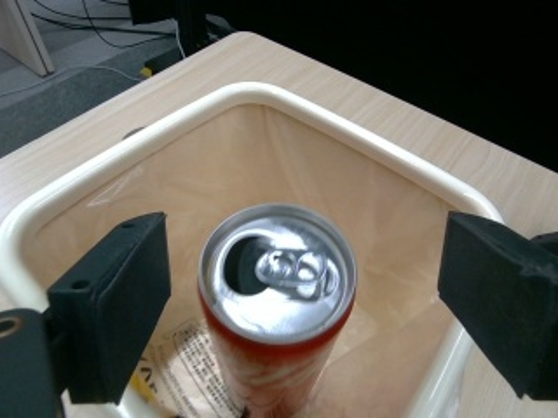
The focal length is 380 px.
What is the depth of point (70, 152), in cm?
37.0
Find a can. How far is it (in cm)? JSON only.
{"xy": [278, 267], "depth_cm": 13.1}
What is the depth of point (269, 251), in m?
0.134
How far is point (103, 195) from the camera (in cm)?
16.6
